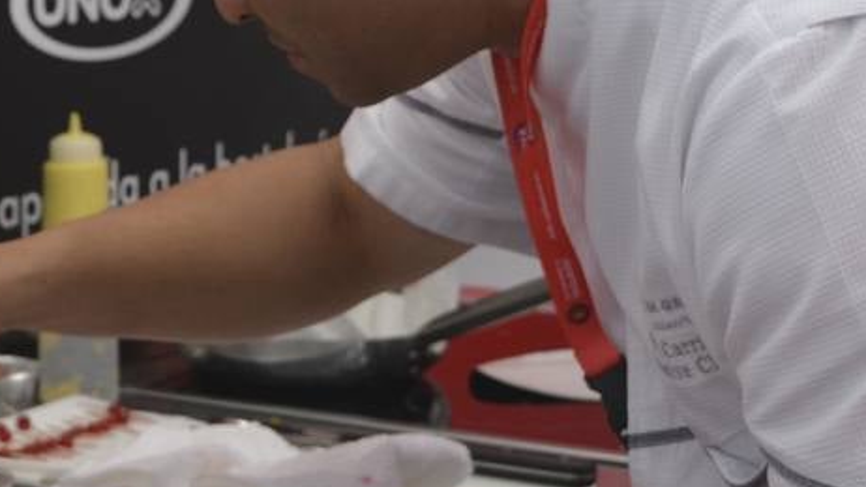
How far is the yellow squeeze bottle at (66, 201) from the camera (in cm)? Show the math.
Endpoints: (77, 113), (77, 395)
Actual size ≈ 29.0 cm
Apparent size = 395 - 113 = 282 px
Focal length ≈ 2440 px
Distance from the camera = focal length · actual size / apparent size = 2440 · 29.0 / 282 = 250.9 cm
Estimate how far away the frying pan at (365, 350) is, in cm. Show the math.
Endpoints: (201, 378), (547, 304)
Actual size ≈ 36.4 cm
Apparent size = √((547 - 201)² + (378 - 304)²) = 354 px
Distance from the camera = focal length · actual size / apparent size = 2440 · 36.4 / 354 = 250.9 cm
